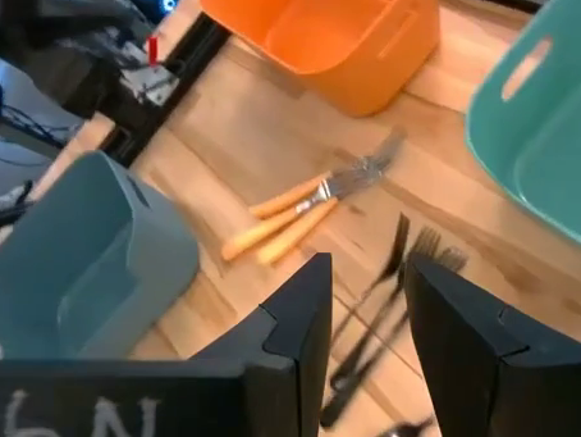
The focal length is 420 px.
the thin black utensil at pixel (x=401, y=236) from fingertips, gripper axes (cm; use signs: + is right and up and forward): (5.1, -12.0, 28.1)
